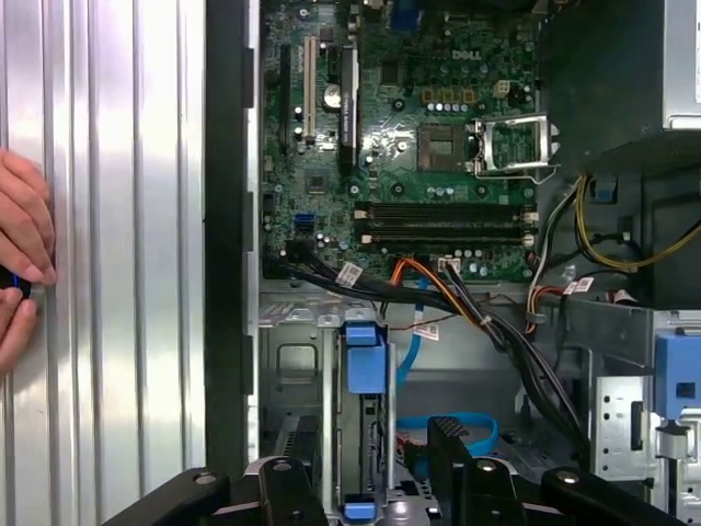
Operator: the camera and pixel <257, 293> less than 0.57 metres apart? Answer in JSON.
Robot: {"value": true}
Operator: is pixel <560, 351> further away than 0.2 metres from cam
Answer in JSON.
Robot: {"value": true}
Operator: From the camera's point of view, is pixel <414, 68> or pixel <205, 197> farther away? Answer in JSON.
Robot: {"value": "pixel <414, 68>"}
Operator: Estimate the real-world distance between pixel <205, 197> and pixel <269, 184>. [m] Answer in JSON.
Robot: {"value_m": 0.16}
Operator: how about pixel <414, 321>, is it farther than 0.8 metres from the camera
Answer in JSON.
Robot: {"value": false}
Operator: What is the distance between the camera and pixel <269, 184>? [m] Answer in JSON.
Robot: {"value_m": 0.38}
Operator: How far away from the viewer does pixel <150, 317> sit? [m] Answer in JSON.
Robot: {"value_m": 0.40}
